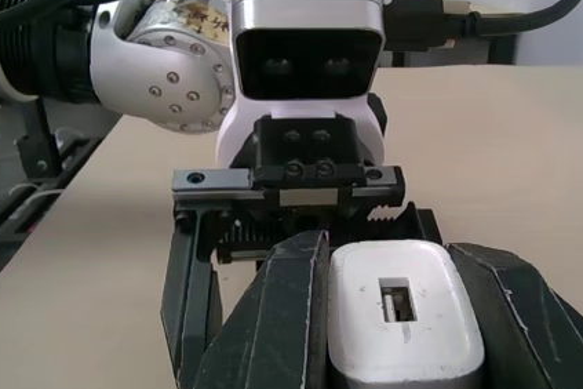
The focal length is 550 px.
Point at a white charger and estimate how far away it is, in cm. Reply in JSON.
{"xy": [404, 341], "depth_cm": 7.6}
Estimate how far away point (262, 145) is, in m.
0.177
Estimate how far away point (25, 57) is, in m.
0.245
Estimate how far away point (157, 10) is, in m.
0.245
